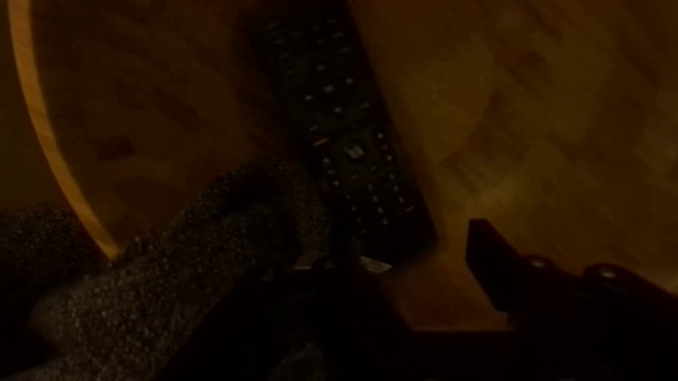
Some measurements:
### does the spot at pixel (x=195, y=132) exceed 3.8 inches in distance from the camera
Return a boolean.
true

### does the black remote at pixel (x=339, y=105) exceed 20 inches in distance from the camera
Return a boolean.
false

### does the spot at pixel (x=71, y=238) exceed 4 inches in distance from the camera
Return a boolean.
true

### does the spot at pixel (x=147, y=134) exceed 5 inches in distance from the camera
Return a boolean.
true

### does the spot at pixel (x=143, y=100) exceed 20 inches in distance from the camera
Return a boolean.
false

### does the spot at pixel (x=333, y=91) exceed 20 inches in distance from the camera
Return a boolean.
false

